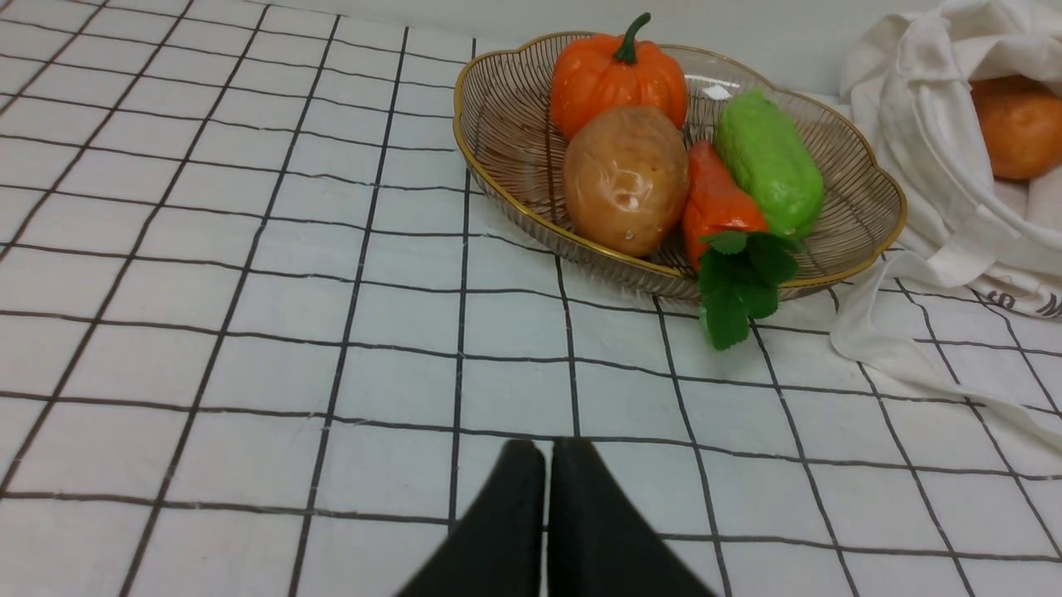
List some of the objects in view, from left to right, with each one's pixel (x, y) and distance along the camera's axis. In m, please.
1. woven oval basket: [509, 143]; 0.437 m
2. orange pumpkin: [593, 75]; 0.423 m
3. brown potato: [625, 172]; 0.345 m
4. green cucumber: [763, 152]; 0.409 m
5. white cloth bag: [904, 81]; 0.431 m
6. orange-brown round vegetable: [1020, 119]; 0.487 m

